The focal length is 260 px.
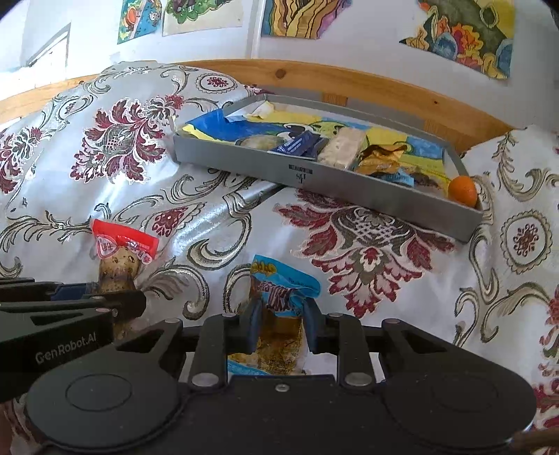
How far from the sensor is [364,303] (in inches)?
7.48

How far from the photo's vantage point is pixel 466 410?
3.7 centimetres

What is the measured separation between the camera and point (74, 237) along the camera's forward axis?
215mm

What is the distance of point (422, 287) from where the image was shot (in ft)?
0.605

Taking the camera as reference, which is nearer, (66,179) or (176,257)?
(176,257)

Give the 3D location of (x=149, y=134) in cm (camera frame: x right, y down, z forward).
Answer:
(-18.3, -14.6, 30.4)

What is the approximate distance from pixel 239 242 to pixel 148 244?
0.251 ft

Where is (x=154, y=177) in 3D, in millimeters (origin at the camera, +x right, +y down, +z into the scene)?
(-165, -81, 301)

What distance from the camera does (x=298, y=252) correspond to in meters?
0.216

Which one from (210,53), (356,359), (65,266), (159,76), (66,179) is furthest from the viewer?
(210,53)

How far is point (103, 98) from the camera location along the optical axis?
305mm

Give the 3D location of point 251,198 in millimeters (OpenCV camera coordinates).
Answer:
(-32, -42, 256)

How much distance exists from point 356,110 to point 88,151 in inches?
17.11

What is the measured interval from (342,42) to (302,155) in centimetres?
35.7

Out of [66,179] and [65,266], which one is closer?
[65,266]

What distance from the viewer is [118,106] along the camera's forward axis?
31.0 centimetres

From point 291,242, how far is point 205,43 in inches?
23.34

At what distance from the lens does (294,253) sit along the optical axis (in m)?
0.216

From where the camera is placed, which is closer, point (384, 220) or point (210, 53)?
point (384, 220)

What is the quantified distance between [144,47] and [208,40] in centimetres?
25.5

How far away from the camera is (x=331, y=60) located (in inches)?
17.01

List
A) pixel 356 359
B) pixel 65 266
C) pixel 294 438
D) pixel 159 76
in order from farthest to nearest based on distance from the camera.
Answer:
pixel 159 76, pixel 65 266, pixel 356 359, pixel 294 438

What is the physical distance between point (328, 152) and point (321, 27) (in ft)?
1.209
